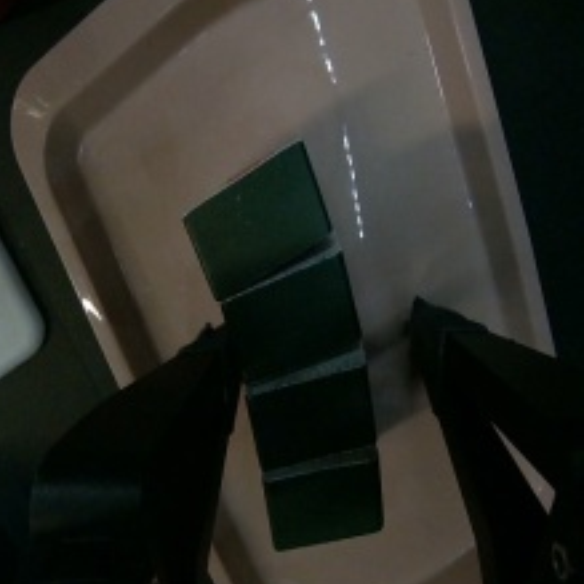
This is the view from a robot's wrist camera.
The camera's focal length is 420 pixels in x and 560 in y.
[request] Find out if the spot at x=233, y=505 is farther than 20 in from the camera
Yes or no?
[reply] No.
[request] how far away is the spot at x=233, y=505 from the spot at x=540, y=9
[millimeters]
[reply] 180 mm.
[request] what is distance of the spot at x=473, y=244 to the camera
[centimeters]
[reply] 15.1 cm.
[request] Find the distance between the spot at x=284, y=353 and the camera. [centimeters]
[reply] 12.3 cm.
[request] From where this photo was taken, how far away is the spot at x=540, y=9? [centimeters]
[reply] 13.7 cm.
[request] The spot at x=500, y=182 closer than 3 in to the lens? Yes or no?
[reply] No.
